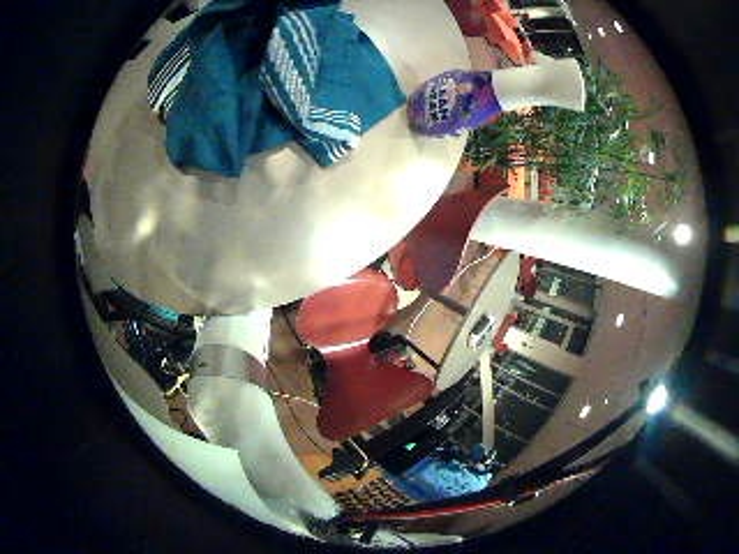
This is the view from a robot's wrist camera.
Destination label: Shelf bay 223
[request] depth from camera for the spray bottle at column 463, row 102
[cm] Answer in a sentence.
[reply] The depth at the spray bottle at column 463, row 102 is 18.0 cm.
[request] What's the camera's distance to point column 534, row 243 in cm? Answer in a sentence.
[reply] In this image, the depth of point column 534, row 243 is roughly 120.3 cm.
[request] quick check: point column 444, row 377 or the round white table at column 255, row 231 closer to cam? Answer in a sentence.
[reply] Out of point column 444, row 377 and the round white table at column 255, row 231, closest to the camera is the round white table at column 255, row 231.
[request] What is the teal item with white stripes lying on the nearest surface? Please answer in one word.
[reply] Towel
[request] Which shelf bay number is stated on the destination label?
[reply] The destination label states shelf bay 223.
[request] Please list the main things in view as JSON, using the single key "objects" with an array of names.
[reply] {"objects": ["table", "striped towel", "purple bottle", "red chairs", "green plant"]}
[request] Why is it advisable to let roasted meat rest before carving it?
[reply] Resting allows the juices to redistribute, so that the meat remains moist when it is carved.
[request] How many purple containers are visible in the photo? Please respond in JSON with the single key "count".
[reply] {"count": 1}
